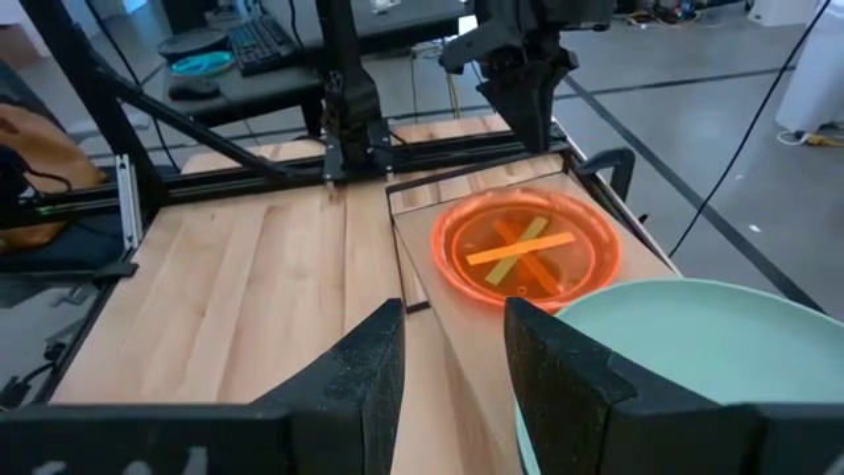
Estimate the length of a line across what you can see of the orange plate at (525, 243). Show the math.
Real span: about 15.7 cm
Edges: (432, 239), (620, 258)
Apparent span = sqrt((620 - 432)^2 + (258 - 239)^2) = 189 px
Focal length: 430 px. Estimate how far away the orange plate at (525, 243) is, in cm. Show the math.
Depth = focal length * real span / apparent span = 430 * 15.7 / 189 = 35.7 cm
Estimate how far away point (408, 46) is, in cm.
104.0
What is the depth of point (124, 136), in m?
0.670
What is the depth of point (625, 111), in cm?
269.4
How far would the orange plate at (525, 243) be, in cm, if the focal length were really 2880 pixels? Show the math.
Depth = focal length * real span / apparent span = 2880 * 15.7 / 189 = 239.2 cm
